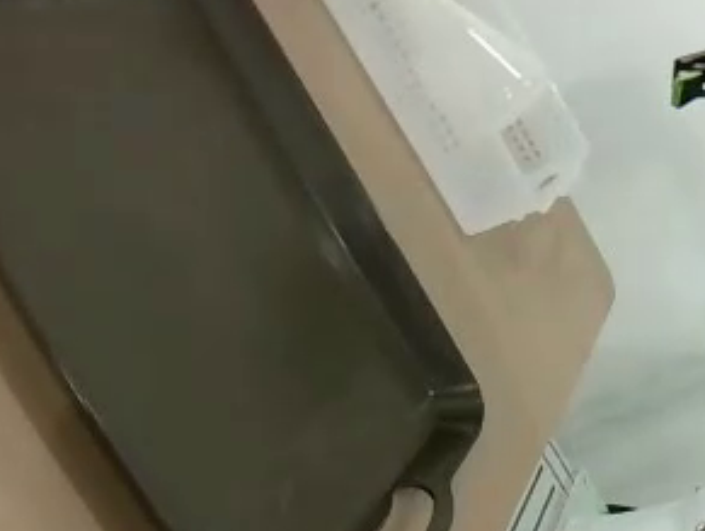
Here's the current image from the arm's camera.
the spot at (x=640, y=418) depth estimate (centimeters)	164
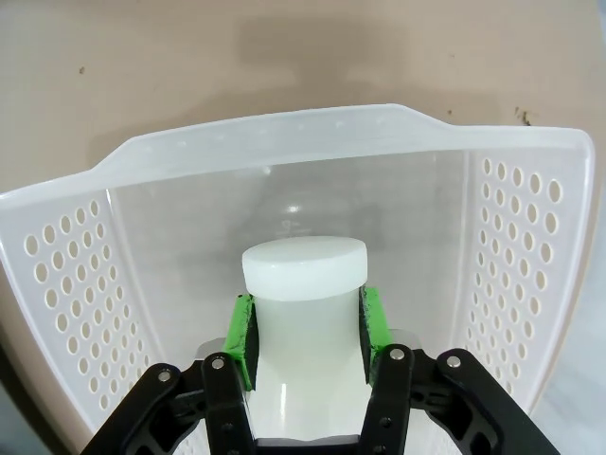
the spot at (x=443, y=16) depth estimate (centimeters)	13
